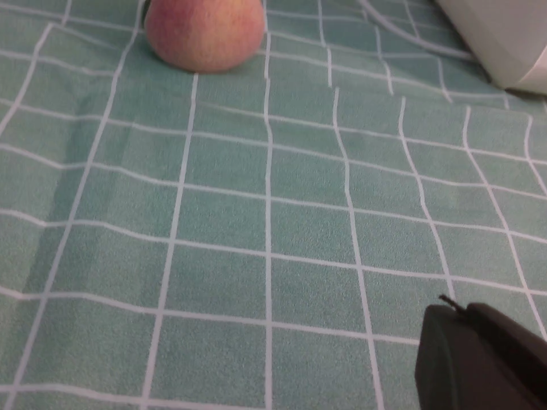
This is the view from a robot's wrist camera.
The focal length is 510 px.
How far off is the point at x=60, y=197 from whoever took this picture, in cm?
24.8 cm
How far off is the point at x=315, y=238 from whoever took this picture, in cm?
27.2 cm
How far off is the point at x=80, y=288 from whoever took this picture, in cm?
21.7 cm
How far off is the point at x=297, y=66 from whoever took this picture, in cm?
38.0 cm
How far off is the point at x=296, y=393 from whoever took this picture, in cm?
21.2 cm
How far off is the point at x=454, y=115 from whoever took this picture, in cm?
37.3 cm
